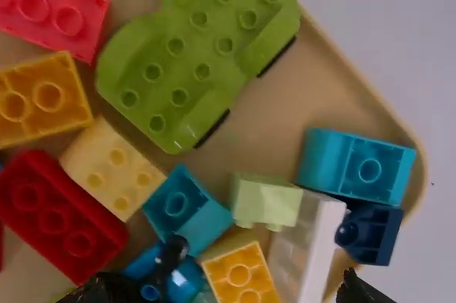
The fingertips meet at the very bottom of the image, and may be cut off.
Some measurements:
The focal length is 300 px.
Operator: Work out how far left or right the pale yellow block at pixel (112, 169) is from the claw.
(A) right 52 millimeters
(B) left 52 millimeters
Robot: B
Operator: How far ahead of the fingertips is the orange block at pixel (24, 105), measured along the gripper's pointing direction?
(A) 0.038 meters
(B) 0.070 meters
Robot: B
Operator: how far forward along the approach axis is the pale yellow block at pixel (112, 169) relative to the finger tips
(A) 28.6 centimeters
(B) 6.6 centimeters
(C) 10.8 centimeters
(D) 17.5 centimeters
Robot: B
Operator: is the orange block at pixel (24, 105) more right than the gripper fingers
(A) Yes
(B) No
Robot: B
